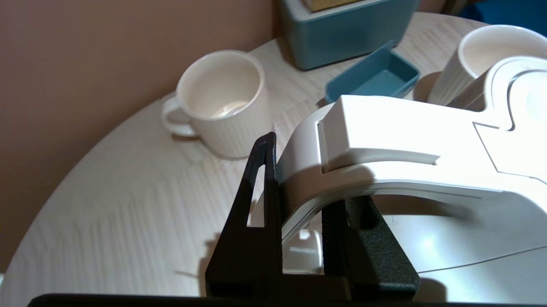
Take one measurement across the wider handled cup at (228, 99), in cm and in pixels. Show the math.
Physical span ≈ 11.4 cm
Edge pixels: (202, 141), (255, 58)
Span in the image = √((255 - 202)² + (141 - 58)²) = 98 px
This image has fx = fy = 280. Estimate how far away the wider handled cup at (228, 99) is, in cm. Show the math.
Distance = focal length × physical span / span in the image = 280 × 11.4 / 98 = 32.6 cm
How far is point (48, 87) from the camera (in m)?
0.312
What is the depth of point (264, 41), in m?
0.450
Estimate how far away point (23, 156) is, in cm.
35.7
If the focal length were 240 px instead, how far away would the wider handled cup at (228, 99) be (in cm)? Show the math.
Distance = focal length × physical span / span in the image = 240 × 11.4 / 98 = 27.9 cm
